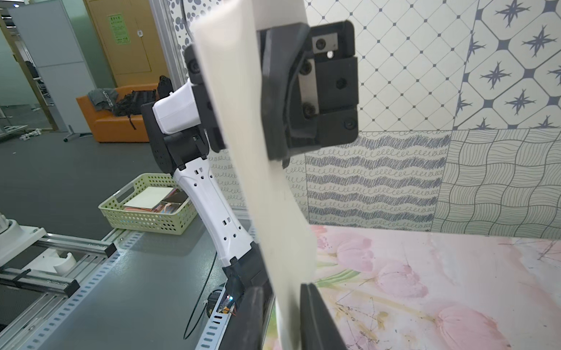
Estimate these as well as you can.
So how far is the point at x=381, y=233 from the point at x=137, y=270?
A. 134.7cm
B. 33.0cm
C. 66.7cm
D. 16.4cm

C.

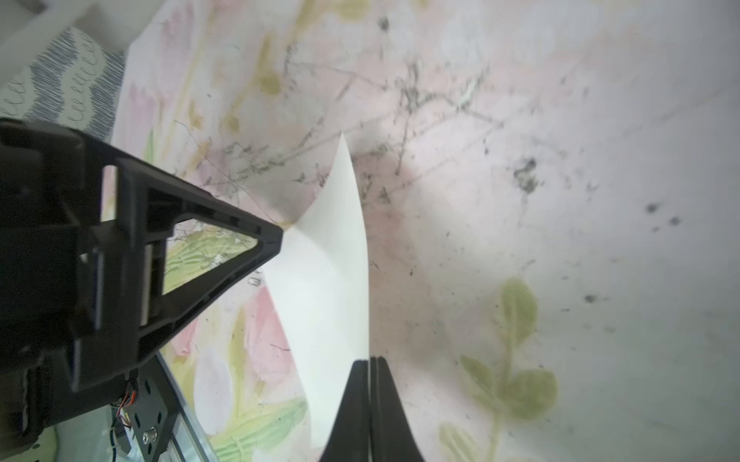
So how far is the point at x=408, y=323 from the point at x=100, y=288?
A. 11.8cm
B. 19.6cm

A.

